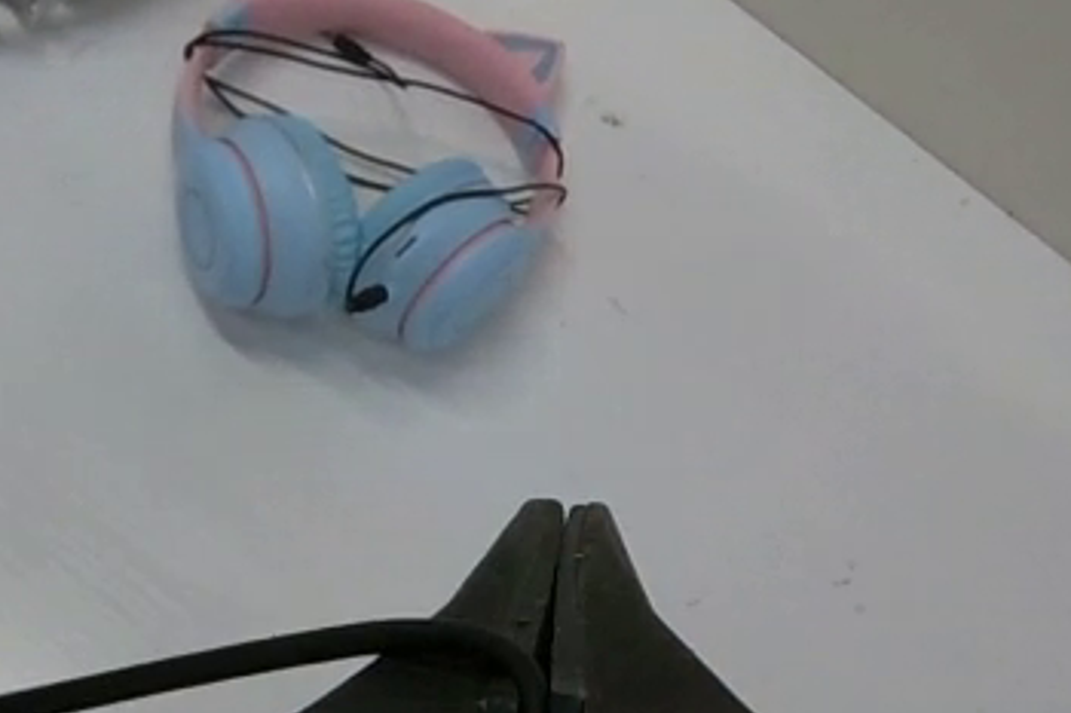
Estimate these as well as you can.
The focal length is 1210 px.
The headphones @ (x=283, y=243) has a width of 7 inches.
